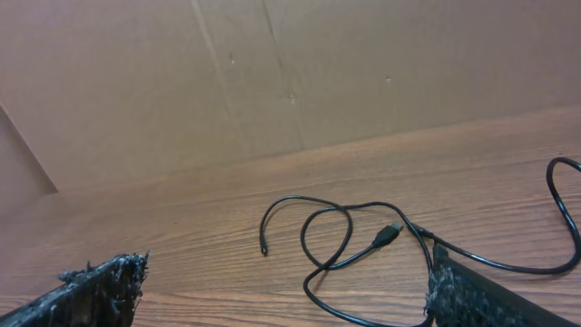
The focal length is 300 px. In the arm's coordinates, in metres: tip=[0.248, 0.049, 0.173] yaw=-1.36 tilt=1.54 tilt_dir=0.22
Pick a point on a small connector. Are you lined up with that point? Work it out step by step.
Small connector: at (388, 232)
Spot straight below the gripper: below the image
Error right in the image ≈ 0.071 m
Error up in the image ≈ 0.207 m
Image right, in the arm's axes = (cos(yaw), sin(yaw)) = (cos(-1.36), sin(-1.36)) = (0.209, -0.978)
Image up, in the arm's axes = (-sin(yaw), cos(yaw)) = (0.978, 0.209)
Move = error right * image right + error up * image up = 0.071 * (0.209, -0.978) + 0.207 * (0.978, 0.209) = (0.217, -0.026) m
Goal = tip + move = (0.248, 0.049) + (0.217, -0.026) = (0.465, 0.023) m
Distance to move = sqrt(0.217^2 + (-0.026)^2) = 0.219 m
Lined up (within 0.02 m)? 0.219 >= 0.02, so no
